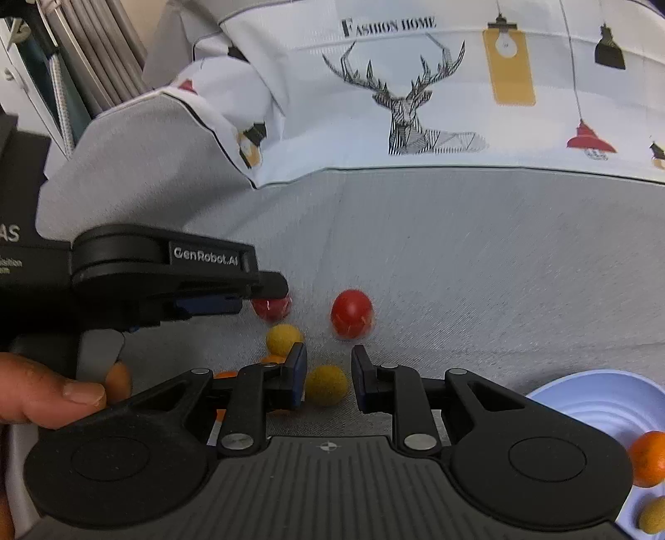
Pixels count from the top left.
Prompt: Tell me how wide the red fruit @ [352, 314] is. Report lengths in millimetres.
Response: Around 28 millimetres, I'd say.

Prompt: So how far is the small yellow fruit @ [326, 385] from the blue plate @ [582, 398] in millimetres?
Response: Just about 159 millimetres.

